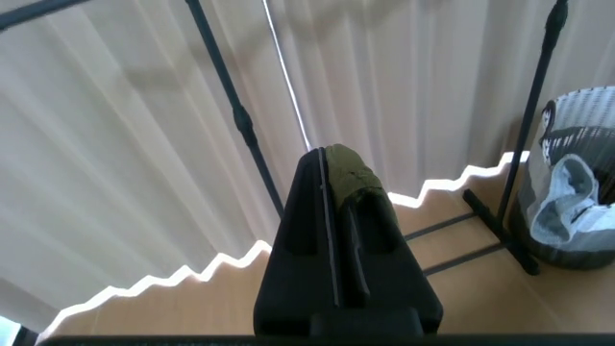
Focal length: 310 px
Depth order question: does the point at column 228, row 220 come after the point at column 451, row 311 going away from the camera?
yep
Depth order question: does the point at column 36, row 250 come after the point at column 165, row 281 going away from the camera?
nope
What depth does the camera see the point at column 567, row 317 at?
Somewhere near 92.8 centimeters.
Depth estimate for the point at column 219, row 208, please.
116.5 centimeters from the camera.
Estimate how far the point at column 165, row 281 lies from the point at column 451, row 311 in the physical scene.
Just about 113.9 centimeters.
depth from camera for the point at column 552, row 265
About 102.9 centimeters from the camera.
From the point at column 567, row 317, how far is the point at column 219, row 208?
It comes to 116.5 centimeters.
